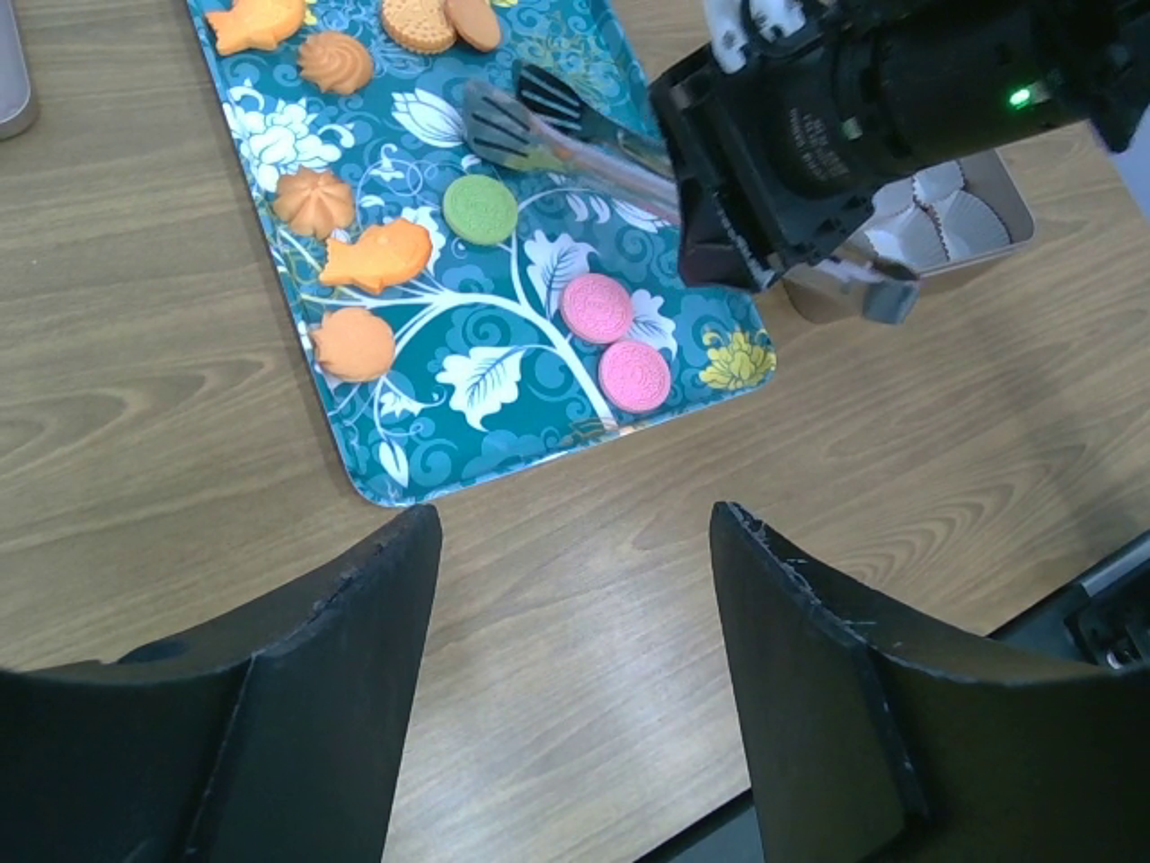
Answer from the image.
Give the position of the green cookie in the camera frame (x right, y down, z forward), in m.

(-0.058, -0.133, 0.406)

